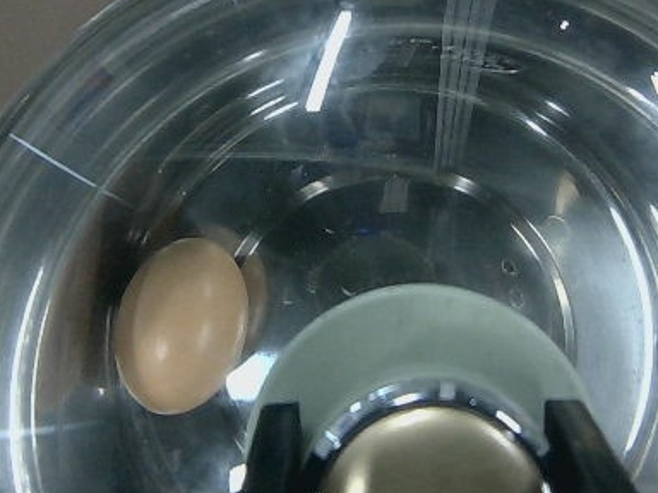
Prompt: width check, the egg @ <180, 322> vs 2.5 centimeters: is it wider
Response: yes

